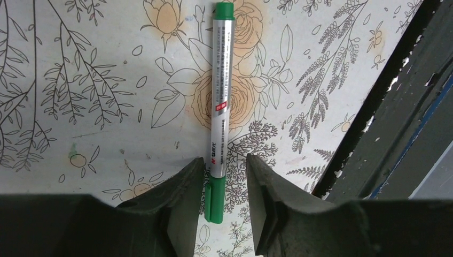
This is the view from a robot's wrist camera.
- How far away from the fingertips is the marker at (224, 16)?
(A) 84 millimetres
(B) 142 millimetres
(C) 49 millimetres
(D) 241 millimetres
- A
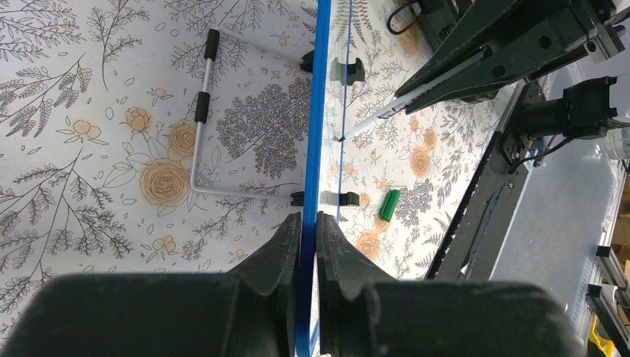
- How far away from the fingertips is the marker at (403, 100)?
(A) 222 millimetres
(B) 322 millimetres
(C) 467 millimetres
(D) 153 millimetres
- D
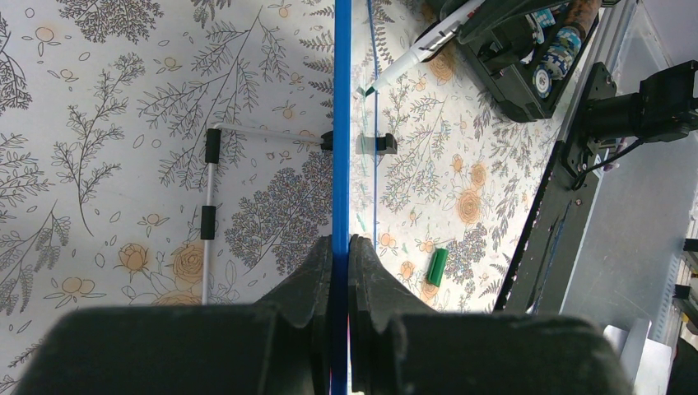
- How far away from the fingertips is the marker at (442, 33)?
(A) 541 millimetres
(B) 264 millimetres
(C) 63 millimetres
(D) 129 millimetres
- D
